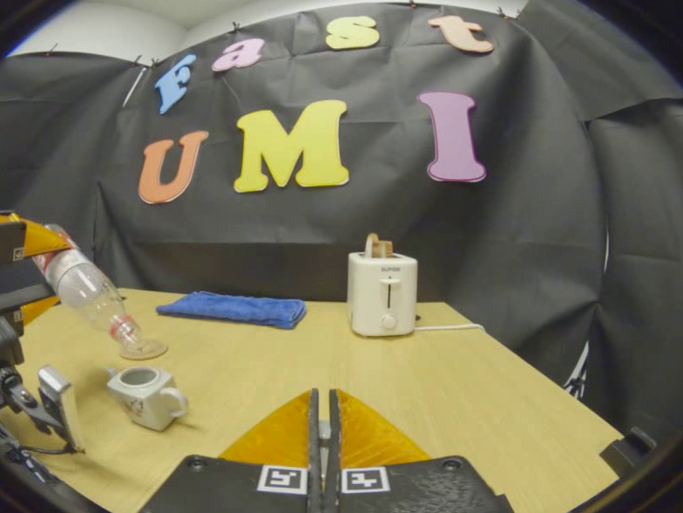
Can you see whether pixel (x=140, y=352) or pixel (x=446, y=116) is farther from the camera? Pixel (x=446, y=116)
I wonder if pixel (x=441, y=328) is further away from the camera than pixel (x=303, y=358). Yes
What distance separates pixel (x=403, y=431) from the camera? Approx. 0.223 m
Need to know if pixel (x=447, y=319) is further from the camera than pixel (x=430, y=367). Yes
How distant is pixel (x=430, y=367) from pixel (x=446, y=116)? Approx. 0.668 m
